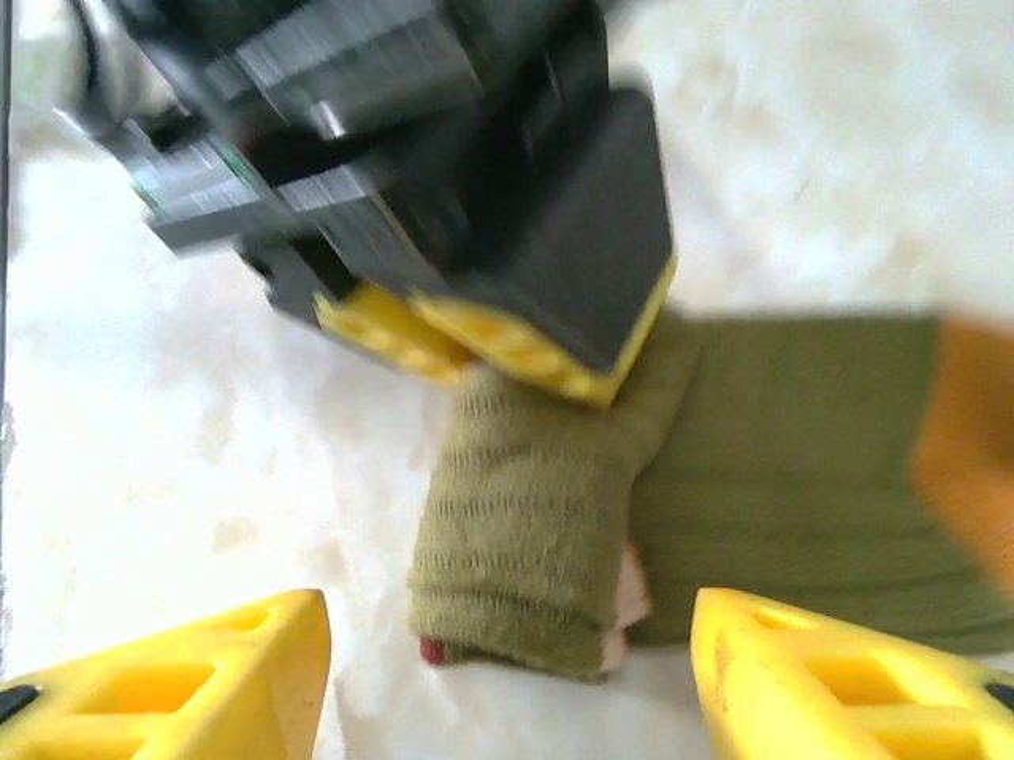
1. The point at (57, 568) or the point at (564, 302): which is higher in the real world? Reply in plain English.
It's the point at (564, 302).
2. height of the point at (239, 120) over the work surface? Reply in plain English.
It's 10.4 cm up.
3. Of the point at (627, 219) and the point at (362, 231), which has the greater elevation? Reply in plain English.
It's the point at (362, 231).
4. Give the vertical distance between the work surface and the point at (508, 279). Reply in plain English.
It's 8.6 cm up.
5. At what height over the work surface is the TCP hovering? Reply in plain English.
I'd estimate 6.2 cm.
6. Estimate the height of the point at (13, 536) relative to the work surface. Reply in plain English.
It's 0.0 cm up.
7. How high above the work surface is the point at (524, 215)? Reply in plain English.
It's 8.5 cm up.
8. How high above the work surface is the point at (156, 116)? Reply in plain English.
Its height is 9.8 cm.
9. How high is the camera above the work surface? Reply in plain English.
The camera is at 16.1 cm.
